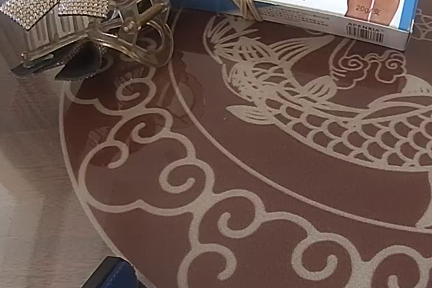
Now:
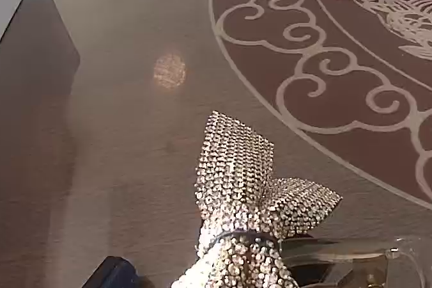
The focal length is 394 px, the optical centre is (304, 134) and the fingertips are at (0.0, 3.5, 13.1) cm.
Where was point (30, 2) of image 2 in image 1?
out of view
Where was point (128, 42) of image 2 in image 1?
[0, 94]
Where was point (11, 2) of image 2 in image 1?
out of view
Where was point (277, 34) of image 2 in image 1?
[111, 92]
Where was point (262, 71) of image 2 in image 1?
[81, 135]
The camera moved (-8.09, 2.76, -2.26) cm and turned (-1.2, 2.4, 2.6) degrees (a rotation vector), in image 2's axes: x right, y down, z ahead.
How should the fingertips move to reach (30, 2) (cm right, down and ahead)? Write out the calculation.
Match in image 1: out of view, so can't triangulate
Depth ~ 21.1 cm
Right of the camera ~ -18.9 cm
Down from the camera ~ -9.1 cm
From the fingertips = (right, down, depth) - fingertips = (-18.9, -9.1, 21.1) - (0.0, 3.5, 13.1) = (-18.9, -12.6, 8.0) cm
Would the fingertips close on that exact spot? no
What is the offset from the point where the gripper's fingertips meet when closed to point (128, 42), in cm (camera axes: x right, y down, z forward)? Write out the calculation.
Match in image 1: (0, 94)
Lens distortion: too large to triangulate
Depth ~ 17.9 cm
Right of the camera ~ -8.8 cm
Down from the camera ~ -4.6 cm
From the fingertips = (right, down, depth) - fingertips = (-8.8, -4.6, 17.9) - (0.0, 3.5, 13.1) = (-8.8, -8.1, 4.8) cm
Would the fingertips close on that exact spot? no
